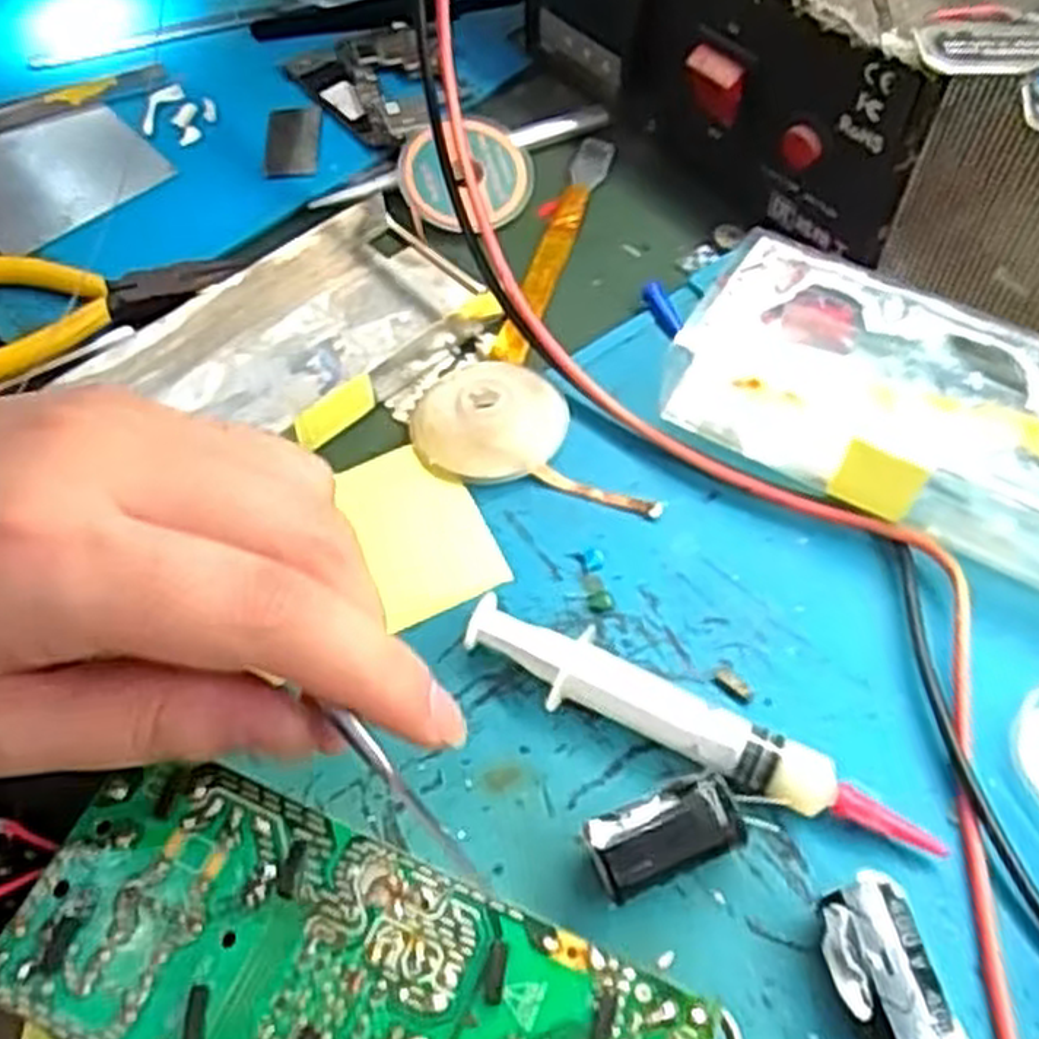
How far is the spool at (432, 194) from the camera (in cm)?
36.2
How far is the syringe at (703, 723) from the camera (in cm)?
24.5
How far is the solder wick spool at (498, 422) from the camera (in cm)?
30.3
